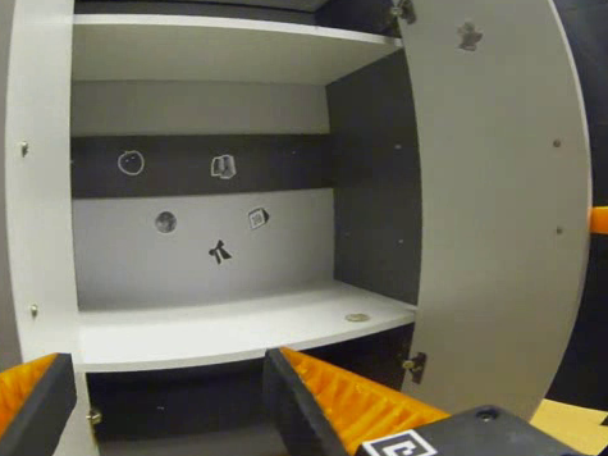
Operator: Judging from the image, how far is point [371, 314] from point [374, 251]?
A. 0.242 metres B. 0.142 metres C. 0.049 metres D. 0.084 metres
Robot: B
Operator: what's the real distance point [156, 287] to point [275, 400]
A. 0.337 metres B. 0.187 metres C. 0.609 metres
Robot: C
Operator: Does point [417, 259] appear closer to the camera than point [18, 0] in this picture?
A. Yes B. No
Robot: B
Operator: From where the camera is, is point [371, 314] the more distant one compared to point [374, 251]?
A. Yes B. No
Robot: B
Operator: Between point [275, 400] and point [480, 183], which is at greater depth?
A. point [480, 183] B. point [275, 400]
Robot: A
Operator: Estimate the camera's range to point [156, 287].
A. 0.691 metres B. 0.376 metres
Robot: A
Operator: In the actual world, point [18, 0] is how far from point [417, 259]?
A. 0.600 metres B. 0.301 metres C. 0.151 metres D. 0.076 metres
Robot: A
